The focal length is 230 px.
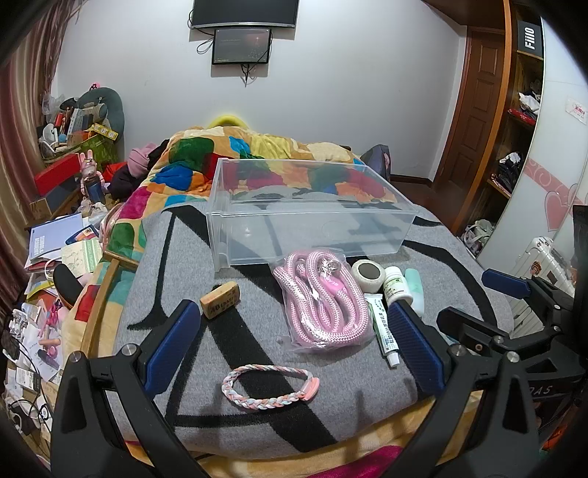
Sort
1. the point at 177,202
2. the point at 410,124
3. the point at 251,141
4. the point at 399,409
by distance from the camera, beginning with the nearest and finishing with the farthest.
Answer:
the point at 399,409 → the point at 177,202 → the point at 251,141 → the point at 410,124

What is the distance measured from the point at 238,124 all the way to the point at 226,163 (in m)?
1.449

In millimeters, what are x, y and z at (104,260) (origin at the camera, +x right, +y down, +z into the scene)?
(-399, 49, 349)

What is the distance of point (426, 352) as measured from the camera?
65mm

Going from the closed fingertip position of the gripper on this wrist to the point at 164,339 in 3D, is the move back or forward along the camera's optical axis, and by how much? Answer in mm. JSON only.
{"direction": "back", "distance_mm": 61}

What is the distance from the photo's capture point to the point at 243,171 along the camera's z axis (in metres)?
0.331

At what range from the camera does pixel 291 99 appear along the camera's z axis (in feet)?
4.895

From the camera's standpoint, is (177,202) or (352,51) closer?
(177,202)

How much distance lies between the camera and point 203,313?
19.6cm

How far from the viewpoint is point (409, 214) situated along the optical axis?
258mm

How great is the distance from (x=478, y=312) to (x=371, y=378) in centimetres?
19.7

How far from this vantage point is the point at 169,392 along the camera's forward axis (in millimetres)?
127

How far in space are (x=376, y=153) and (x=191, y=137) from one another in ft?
4.914

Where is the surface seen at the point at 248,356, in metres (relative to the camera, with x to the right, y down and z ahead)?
(-0.038, 0.100, 0.169)

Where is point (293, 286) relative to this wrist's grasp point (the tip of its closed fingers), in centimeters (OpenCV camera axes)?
(0.0, 1.1, 7.7)

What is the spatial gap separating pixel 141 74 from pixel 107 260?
1.616 m

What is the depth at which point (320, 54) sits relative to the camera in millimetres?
1271

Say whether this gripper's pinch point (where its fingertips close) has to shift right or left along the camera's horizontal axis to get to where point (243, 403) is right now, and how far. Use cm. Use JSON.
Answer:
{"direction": "left", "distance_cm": 3.5}

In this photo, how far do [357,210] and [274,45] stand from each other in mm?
1655

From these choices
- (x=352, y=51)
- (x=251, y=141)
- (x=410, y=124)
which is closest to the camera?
(x=251, y=141)

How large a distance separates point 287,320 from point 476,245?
1.591 meters

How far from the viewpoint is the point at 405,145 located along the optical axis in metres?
1.907

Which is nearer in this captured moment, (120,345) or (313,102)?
(120,345)

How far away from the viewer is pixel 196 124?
1.451 meters

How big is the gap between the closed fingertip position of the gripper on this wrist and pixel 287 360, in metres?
0.080

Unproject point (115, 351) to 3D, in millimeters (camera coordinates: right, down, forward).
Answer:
(-167, 107, 141)

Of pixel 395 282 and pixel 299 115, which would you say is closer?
pixel 395 282
